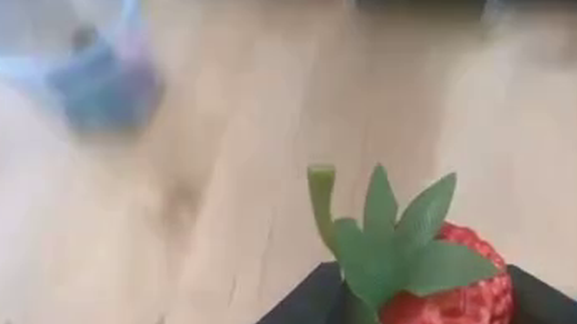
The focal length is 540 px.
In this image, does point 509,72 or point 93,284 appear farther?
point 509,72

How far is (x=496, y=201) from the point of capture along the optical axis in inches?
12.59

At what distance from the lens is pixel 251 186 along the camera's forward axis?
35.4cm

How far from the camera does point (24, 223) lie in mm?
366

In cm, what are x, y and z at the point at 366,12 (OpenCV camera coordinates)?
(6.0, -11.2, 41.4)

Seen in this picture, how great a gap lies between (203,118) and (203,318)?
0.458 ft

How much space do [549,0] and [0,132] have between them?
1.325 feet

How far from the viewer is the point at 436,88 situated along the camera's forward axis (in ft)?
1.212

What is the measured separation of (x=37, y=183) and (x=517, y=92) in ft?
1.071

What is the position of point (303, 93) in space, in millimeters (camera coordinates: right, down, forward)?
(12, -47, 385)

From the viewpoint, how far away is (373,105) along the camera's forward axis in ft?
1.215

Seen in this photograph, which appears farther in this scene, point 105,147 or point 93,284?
point 105,147

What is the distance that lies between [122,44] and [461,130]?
0.213 metres

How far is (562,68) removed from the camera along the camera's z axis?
1.182ft

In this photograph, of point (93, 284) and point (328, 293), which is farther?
point (93, 284)

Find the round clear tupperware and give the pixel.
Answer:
[54, 20]

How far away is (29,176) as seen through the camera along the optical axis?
38.4 centimetres

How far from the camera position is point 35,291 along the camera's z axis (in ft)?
1.114
